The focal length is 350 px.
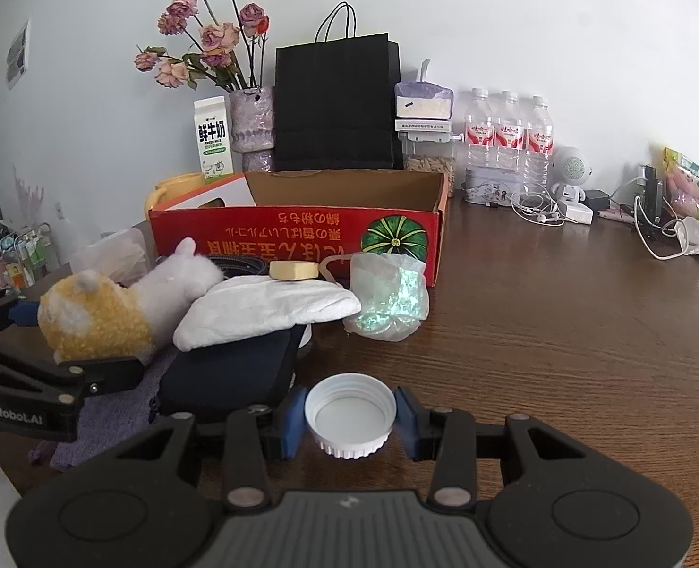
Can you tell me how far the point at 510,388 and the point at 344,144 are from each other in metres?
0.594

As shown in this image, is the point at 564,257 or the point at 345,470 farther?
the point at 564,257

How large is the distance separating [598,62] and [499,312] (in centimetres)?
68.6

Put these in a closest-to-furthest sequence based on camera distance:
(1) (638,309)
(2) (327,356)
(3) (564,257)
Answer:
(2) (327,356) → (1) (638,309) → (3) (564,257)

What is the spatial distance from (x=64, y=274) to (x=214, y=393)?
0.467 metres

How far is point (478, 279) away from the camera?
1.091 feet

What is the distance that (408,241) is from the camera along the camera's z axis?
11.84 inches

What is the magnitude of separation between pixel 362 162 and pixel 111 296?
1.929ft

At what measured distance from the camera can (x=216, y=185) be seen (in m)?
0.490

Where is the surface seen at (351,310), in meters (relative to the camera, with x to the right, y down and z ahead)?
(0.001, 0.016, 0.210)

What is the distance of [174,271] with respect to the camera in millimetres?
215

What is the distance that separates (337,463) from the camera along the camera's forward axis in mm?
157

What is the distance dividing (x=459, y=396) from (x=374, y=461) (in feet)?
0.225

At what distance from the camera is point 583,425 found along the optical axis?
6.39 inches

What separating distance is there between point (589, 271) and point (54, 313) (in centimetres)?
49.2

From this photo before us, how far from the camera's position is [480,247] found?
16.19 inches

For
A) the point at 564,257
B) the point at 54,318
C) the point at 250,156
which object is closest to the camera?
the point at 54,318

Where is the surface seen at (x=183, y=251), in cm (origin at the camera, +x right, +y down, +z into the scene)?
(-11.7, -2.4, 22.9)

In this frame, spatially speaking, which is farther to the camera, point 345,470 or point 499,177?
point 499,177

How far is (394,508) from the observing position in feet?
0.165

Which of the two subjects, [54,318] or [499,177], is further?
[499,177]

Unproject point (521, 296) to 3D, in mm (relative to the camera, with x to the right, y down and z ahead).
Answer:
(161, 9, 301)

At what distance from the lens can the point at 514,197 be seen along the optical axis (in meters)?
0.588
